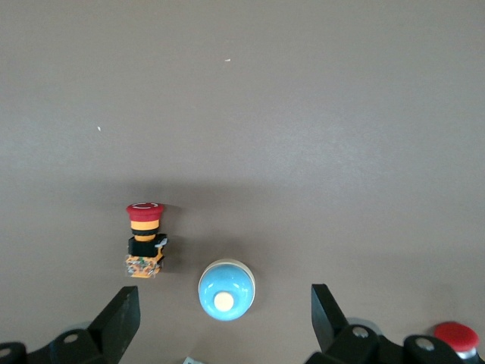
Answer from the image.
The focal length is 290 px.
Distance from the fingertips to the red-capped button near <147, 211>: 170 millimetres.
